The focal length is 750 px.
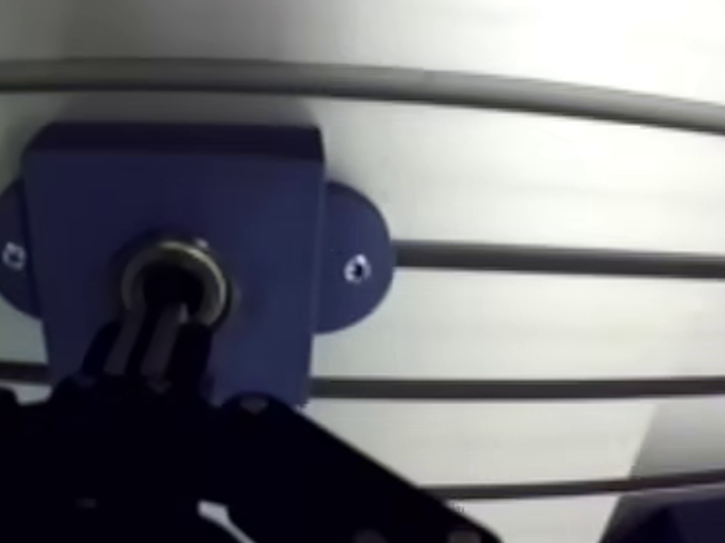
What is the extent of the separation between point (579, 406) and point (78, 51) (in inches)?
7.83

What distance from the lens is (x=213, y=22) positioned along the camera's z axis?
177mm

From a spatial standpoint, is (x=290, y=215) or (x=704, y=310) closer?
(x=290, y=215)

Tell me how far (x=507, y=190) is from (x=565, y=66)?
0.039m

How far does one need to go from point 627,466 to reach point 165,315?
195 mm

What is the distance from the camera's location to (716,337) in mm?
244

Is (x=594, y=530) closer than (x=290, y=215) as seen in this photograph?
No

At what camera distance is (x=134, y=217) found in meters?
0.176

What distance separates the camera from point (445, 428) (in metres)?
0.251

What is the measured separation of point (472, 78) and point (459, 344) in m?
0.084

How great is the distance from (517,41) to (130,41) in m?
0.101

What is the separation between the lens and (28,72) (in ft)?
0.601

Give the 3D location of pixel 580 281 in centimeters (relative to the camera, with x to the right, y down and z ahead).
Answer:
(6.9, 0.3, 22.6)

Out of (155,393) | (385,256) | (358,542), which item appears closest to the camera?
(358,542)

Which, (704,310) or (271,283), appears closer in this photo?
(271,283)

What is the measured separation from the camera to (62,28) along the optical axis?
0.173 meters

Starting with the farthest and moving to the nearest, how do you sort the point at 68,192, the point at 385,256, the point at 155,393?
the point at 385,256 > the point at 68,192 > the point at 155,393

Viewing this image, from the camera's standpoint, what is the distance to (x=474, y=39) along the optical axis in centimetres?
18.5

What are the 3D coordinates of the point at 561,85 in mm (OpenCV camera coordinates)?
(57, -52, 201)

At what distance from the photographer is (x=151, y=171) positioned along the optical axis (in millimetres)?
171

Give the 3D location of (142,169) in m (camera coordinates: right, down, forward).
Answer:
(-0.053, -0.025, 0.171)

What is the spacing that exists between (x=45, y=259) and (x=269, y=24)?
0.084 metres

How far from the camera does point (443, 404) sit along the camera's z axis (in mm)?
246
